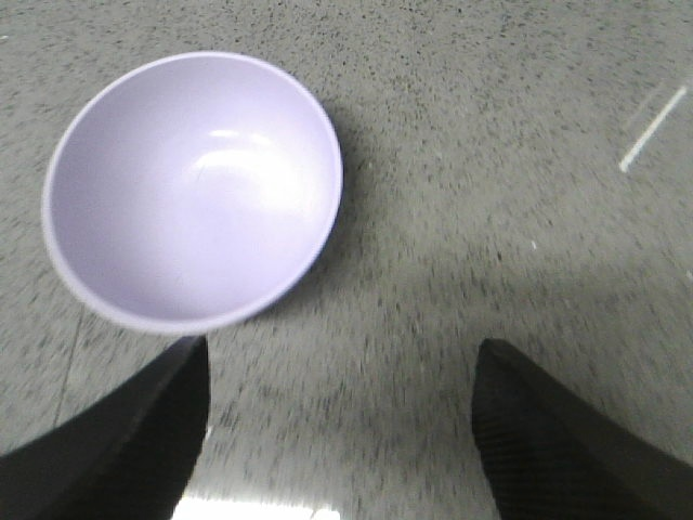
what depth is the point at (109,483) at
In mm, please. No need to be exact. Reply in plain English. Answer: The picture puts the point at (109,483) at a depth of 71 millimeters.
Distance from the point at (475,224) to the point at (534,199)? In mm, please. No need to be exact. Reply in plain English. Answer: The 3D distance between the point at (534,199) and the point at (475,224) comes to 35 millimeters.
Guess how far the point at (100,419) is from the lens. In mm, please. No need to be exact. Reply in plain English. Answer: Seen from the camera, the point at (100,419) lies at a depth of 82 millimeters.
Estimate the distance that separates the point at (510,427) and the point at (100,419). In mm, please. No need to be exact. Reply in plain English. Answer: The straight-line distance between the point at (510,427) and the point at (100,419) is 70 millimeters.
